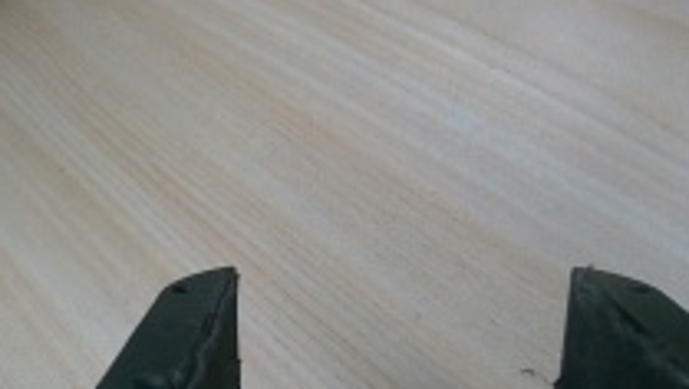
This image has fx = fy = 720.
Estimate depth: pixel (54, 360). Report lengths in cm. It's roughly 17.5 cm from the lens.
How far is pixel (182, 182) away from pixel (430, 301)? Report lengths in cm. Straight line: 7.6 cm.
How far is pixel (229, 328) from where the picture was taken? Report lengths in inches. Somewhere near 3.7 in.
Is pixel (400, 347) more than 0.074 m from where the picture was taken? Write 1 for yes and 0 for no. 1
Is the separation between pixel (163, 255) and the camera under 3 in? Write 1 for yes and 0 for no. 0
